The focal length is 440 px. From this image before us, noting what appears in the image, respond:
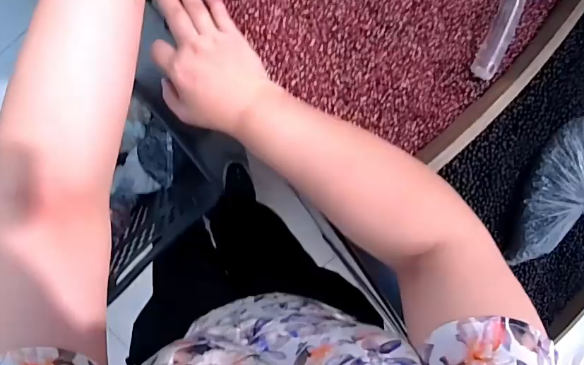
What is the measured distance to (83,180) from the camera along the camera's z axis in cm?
26.0

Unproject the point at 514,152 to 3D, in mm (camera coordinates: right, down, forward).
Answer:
(287, -27, 499)

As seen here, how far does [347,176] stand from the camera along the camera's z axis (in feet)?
1.175

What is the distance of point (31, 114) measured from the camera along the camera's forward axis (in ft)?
0.761

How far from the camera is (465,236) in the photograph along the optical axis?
0.314 metres

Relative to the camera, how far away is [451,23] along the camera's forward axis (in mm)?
476

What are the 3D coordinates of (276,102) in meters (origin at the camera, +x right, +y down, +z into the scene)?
(-0.014, -0.071, 0.386)

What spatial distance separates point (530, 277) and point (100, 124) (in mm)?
593

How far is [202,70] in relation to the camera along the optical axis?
37.0 cm

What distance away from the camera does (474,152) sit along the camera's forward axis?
0.491 m

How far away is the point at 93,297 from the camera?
0.255 meters

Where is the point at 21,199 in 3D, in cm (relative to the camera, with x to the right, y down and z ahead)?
(-16.5, 1.4, 23.2)

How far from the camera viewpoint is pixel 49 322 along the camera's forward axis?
0.208m

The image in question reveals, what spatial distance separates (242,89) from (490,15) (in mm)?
338
